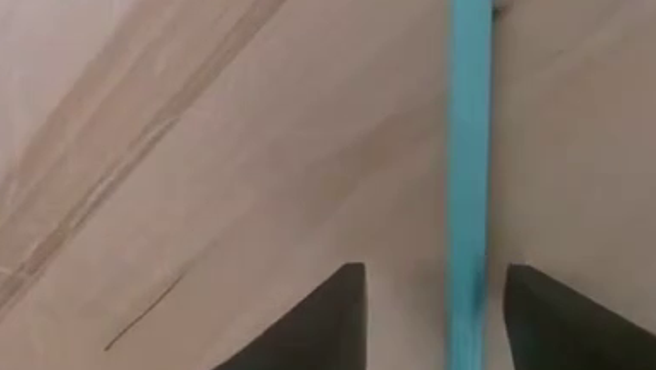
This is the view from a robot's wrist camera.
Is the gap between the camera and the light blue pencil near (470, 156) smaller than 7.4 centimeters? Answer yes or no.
No.

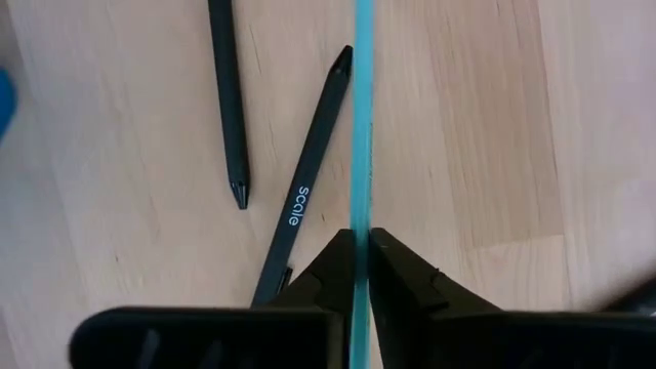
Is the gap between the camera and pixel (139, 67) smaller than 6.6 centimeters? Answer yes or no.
No.

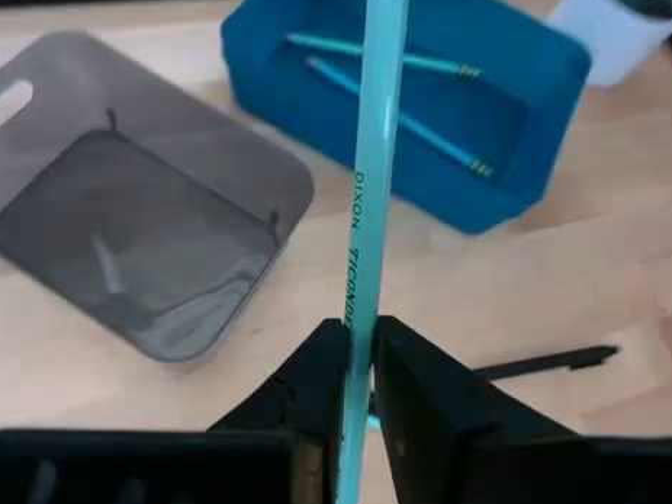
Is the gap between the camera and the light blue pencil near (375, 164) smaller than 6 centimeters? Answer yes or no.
No.

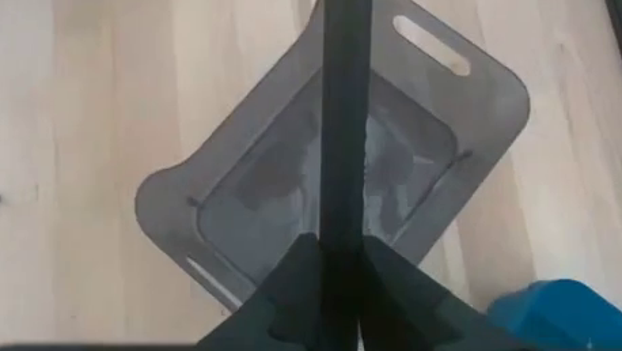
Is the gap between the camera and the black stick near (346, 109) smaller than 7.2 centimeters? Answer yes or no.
No.

